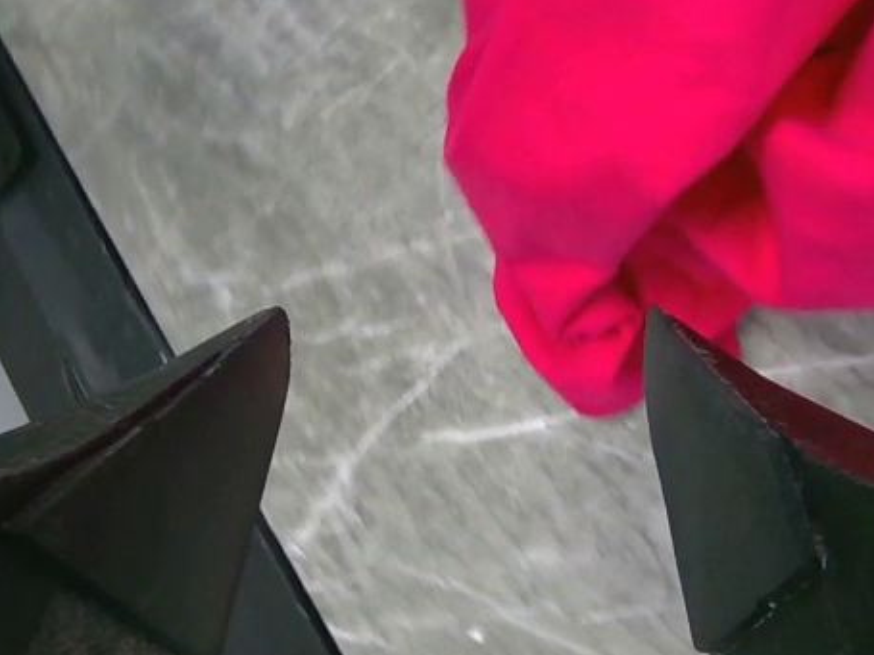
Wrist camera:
| the cloth near (775, 60) horizontal side vs hand | Right. |
| the cloth near (775, 60) depth along approach from the fingertips | 4.4 centimetres. |
